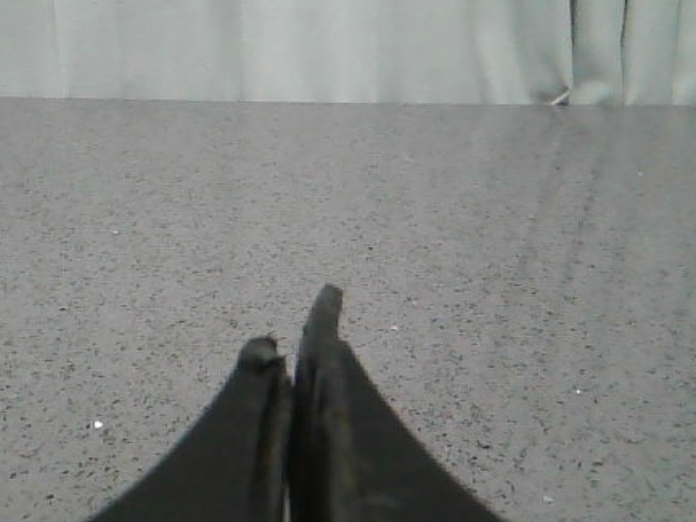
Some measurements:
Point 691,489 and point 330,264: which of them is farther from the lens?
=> Point 330,264
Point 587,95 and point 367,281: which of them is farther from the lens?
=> Point 587,95
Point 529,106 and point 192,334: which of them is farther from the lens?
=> Point 529,106
